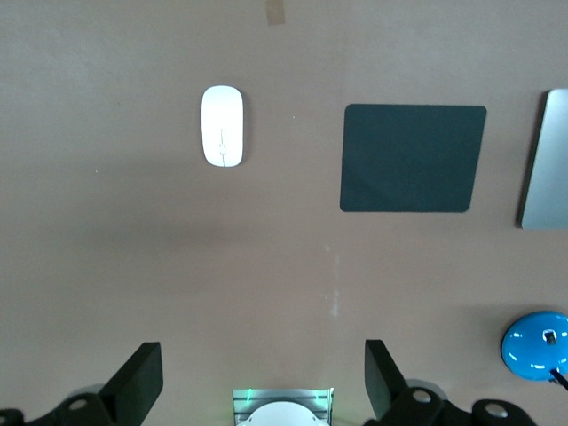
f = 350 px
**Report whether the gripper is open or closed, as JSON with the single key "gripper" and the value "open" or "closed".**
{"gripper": "open"}

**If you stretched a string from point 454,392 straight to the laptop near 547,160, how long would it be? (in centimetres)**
46.2

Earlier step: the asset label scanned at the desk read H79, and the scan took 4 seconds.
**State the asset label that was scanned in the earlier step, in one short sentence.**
The scanned asset label was H79.

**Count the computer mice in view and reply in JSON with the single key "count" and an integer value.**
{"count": 1}

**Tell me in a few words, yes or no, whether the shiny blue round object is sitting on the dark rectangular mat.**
No, it isn't.

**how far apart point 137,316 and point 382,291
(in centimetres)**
43.3

